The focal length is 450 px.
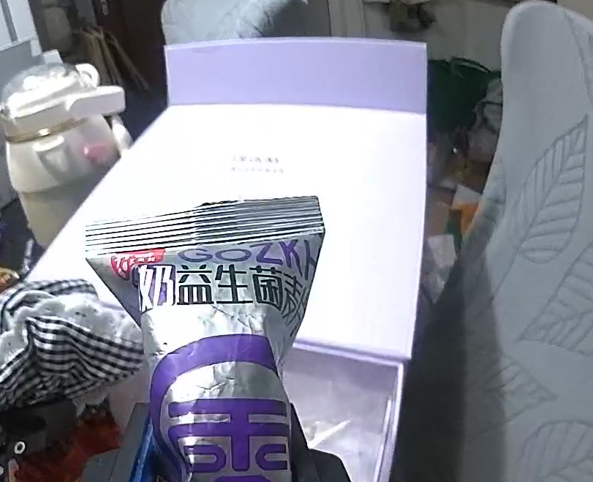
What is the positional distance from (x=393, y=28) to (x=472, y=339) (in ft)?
5.556

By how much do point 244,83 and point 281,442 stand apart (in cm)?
32.8

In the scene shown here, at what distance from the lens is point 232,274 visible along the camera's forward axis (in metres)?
0.106

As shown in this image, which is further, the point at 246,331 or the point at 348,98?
the point at 348,98

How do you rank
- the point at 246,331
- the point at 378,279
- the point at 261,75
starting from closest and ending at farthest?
the point at 246,331 < the point at 378,279 < the point at 261,75

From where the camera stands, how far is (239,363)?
0.089 m

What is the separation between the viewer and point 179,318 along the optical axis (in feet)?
0.312

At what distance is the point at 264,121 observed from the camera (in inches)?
13.39

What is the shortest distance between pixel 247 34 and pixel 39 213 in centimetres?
22.8

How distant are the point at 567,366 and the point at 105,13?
3751 mm

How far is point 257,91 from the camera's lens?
0.360 metres

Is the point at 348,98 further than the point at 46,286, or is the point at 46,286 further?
the point at 348,98

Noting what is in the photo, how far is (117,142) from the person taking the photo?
343 millimetres

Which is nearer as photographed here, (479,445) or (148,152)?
(148,152)

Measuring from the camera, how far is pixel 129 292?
4.21 inches

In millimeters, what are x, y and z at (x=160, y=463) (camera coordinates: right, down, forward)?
(-27, 47, 83)

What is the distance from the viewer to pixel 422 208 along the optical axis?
25.3cm

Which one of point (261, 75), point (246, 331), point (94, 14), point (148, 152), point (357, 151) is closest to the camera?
point (246, 331)

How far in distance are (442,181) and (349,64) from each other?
137.3 centimetres

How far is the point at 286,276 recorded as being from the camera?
0.373 feet

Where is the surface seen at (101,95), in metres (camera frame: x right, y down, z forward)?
(-0.148, -0.120, 0.320)

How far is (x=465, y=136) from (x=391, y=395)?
1.795 m

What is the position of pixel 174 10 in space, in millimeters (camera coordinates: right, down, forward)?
(-180, -382, 649)
